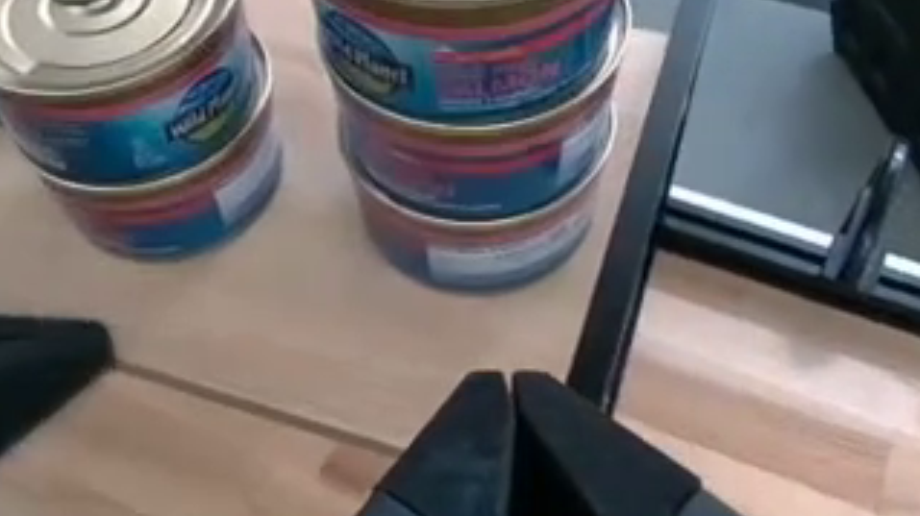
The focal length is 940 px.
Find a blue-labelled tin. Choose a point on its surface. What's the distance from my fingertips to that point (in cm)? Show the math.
Where the fingertips would meet: at (522, 409), depth ≈ 10.9 cm
Blue-labelled tin: at (460, 171), depth ≈ 25.7 cm
Forward = object depth - fingertip depth = 25.7 - 10.9 = 14.8 cm
Right of the fingertips ≈ -0.3 cm
Down from the fingertips ≈ -4.0 cm
Total distance = √(forward² + right² + down²) = √(14.8² + (-0.3)² + (-4.0)²) = 15.3 cm
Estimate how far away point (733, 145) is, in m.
1.648
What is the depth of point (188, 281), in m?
0.319
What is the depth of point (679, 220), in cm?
49.8
